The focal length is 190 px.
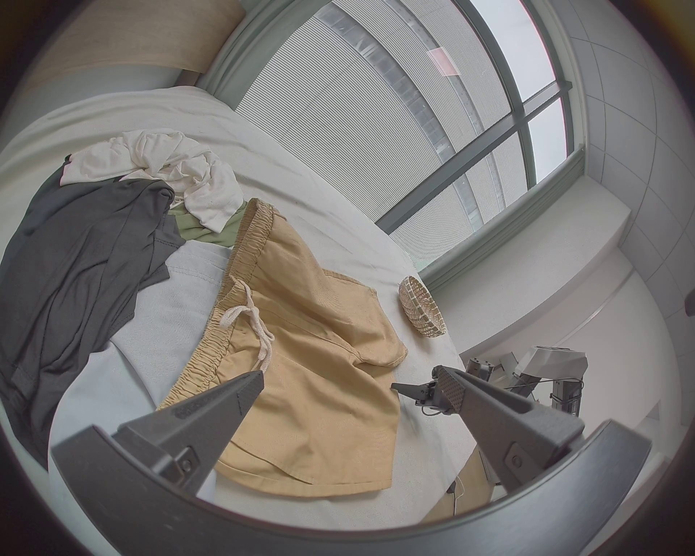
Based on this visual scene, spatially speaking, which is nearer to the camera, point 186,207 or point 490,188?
point 186,207

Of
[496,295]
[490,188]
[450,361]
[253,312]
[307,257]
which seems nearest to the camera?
[253,312]

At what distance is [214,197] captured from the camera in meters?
0.257

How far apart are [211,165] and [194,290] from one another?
0.242 meters

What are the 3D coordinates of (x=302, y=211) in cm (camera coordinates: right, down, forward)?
(-13.7, -20.5, 55.4)

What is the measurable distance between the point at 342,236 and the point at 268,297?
0.479 m

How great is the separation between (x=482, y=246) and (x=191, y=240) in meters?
2.202

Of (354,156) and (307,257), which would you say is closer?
(307,257)

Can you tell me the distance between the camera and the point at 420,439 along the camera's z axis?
32.2 centimetres

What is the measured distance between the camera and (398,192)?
1.403 metres

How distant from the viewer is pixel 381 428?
27.4 centimetres

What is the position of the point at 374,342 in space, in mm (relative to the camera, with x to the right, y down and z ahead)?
(62, 144, 401)

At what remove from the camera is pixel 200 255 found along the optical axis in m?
0.208

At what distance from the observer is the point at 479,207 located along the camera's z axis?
4.777 feet

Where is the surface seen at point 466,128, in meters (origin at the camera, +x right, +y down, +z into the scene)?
(0.914, -1.137, 1.037)

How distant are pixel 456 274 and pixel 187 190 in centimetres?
221.3

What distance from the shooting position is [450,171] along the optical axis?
3.966ft

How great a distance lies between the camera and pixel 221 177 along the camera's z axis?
274mm

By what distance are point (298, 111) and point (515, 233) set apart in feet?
7.556

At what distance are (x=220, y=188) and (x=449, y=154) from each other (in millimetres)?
1603

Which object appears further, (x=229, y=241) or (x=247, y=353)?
(x=229, y=241)

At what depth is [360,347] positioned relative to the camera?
354mm

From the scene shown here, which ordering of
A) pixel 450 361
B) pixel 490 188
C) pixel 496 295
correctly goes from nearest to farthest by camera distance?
pixel 450 361, pixel 490 188, pixel 496 295
